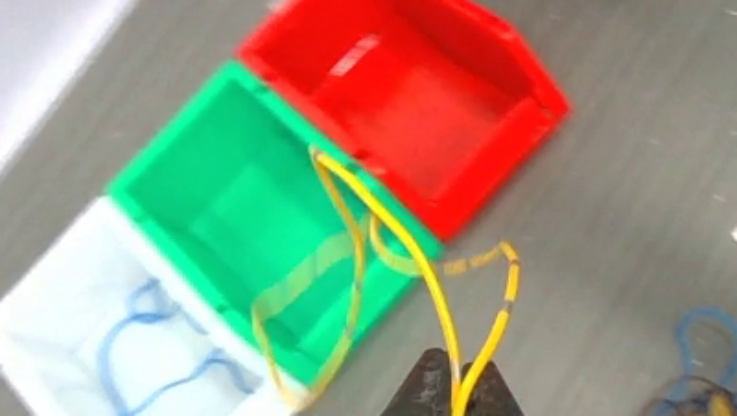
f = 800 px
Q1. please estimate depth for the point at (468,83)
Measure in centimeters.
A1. about 56.2 centimeters

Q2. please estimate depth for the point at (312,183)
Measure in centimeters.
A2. about 57.7 centimeters

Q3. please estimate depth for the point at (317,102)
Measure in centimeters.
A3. about 59.8 centimeters

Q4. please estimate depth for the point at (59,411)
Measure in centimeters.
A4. about 49.7 centimeters

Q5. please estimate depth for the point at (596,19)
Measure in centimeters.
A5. about 54.8 centimeters

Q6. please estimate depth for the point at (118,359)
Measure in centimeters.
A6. about 58.0 centimeters

